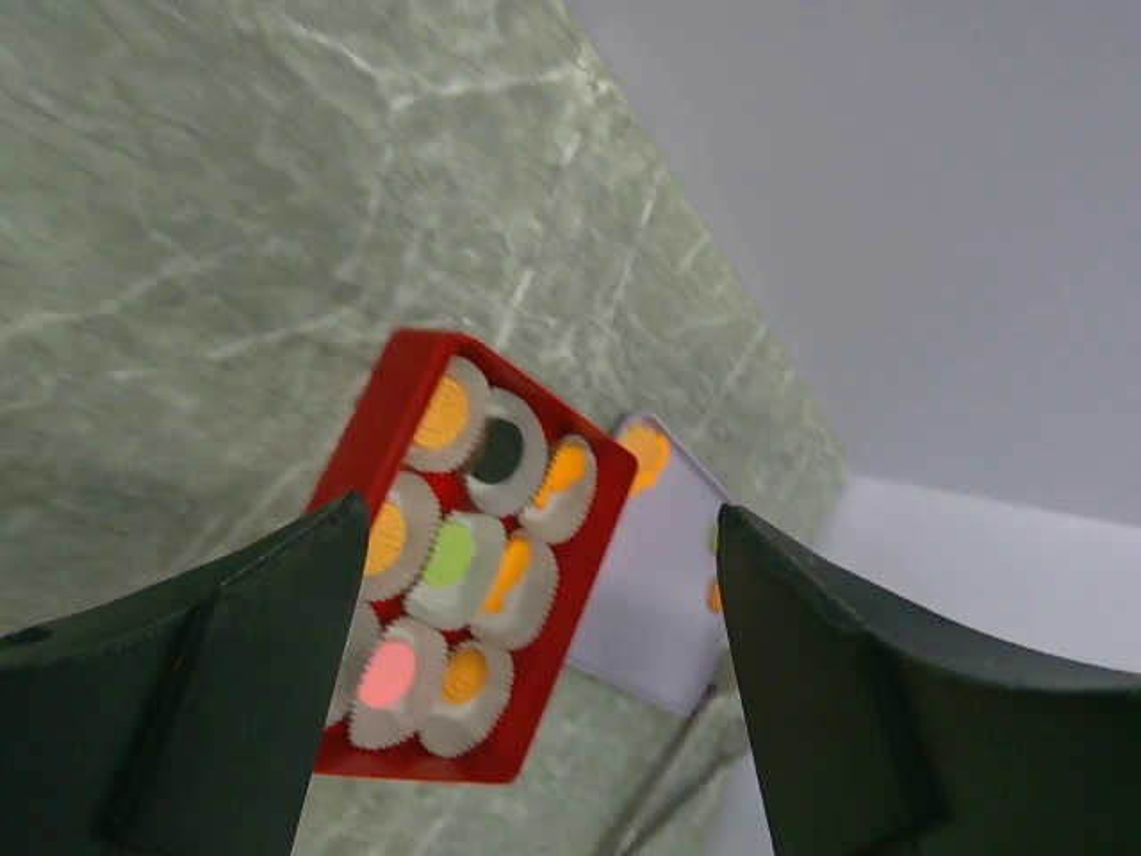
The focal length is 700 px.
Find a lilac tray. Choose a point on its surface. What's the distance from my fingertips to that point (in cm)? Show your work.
Where the fingertips would meet: at (540, 515), depth ≈ 14.9 cm
Lilac tray: at (648, 637), depth ≈ 67.6 cm
Forward = object depth − fingertip depth = 67.6 − 14.9 = 52.7 cm
Right of the fingertips ≈ 8.4 cm
Down from the fingertips ≈ 18.1 cm
Straight-line distance = √(forward² + right² + down²) = √(52.7² + 8.4² + 18.1²) = 56.4 cm
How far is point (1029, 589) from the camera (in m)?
0.83
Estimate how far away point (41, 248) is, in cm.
29.5
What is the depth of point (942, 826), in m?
0.07
